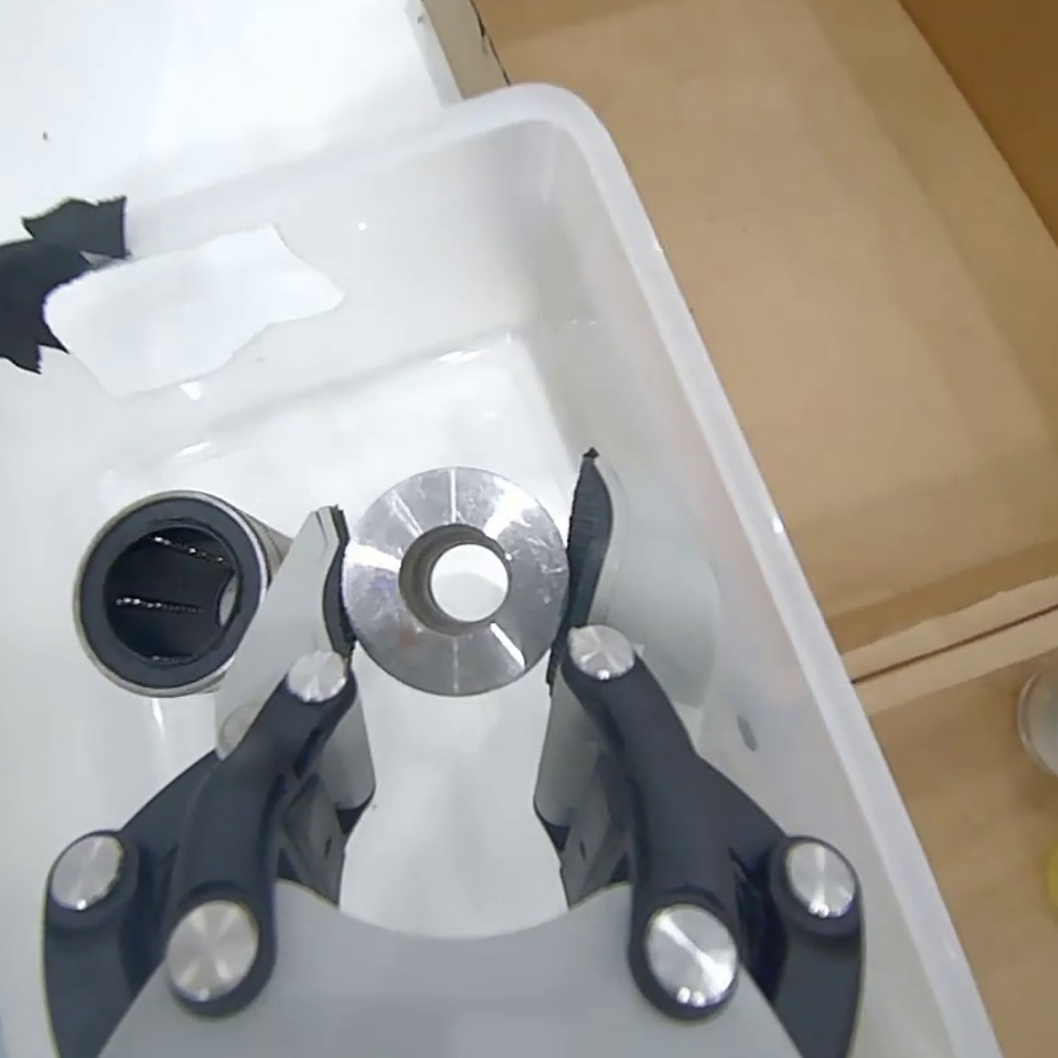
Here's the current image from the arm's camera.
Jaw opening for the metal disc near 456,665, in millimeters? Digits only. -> 38
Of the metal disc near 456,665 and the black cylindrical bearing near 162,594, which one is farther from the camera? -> black cylindrical bearing
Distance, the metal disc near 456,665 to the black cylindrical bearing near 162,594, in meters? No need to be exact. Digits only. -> 0.12
